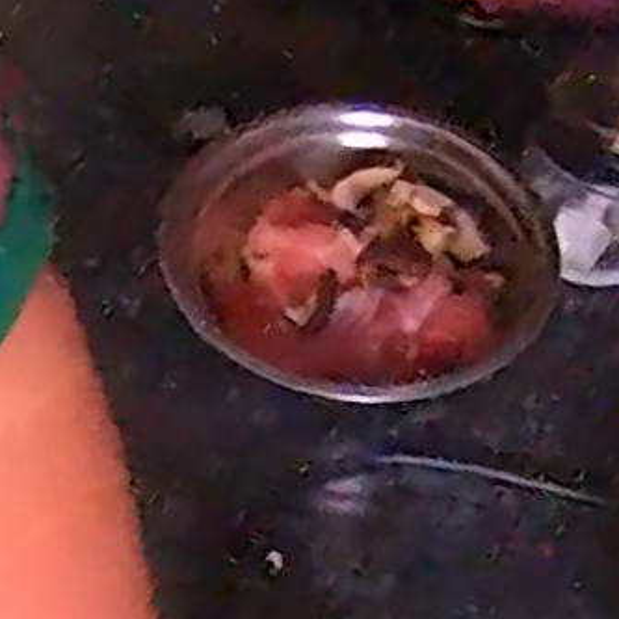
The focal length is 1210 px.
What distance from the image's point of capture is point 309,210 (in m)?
0.547

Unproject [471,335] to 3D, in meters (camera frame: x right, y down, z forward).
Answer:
(0.066, 0.010, 0.489)

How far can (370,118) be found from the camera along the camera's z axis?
0.551 metres

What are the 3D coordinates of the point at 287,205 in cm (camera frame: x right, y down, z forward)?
(-1.0, -4.8, 55.1)

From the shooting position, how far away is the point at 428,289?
50.2 centimetres

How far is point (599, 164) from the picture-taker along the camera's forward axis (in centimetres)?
52.5

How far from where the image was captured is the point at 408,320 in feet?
1.637

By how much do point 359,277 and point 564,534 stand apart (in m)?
0.134

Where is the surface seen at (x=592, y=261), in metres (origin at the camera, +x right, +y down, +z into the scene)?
(0.129, -0.022, 0.546)

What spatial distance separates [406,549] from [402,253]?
0.394 feet

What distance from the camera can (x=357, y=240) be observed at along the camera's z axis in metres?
0.516

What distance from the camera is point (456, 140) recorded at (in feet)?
1.768

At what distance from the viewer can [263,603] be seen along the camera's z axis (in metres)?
0.465

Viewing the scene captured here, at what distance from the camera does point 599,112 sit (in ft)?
1.771
